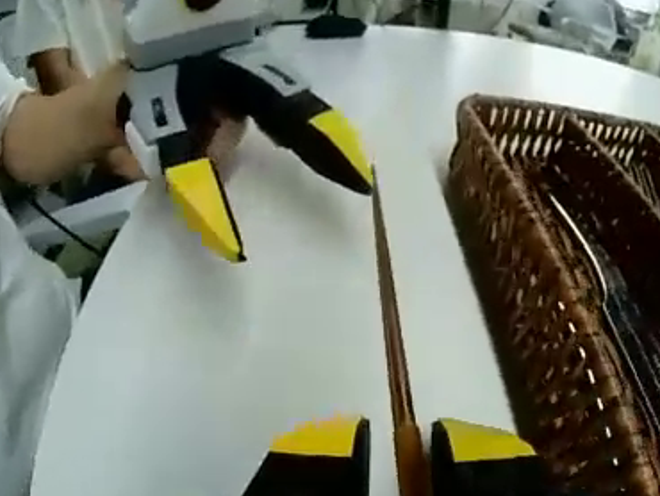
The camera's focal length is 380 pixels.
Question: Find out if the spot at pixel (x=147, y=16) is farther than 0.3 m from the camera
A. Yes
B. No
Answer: B

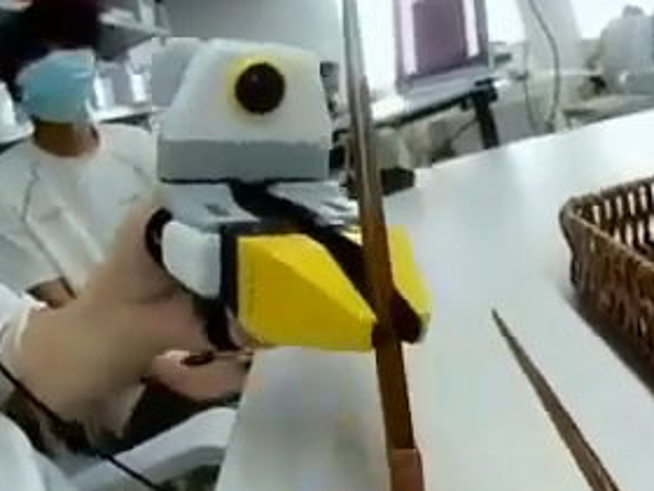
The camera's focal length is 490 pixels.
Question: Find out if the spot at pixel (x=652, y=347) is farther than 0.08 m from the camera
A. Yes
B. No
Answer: A

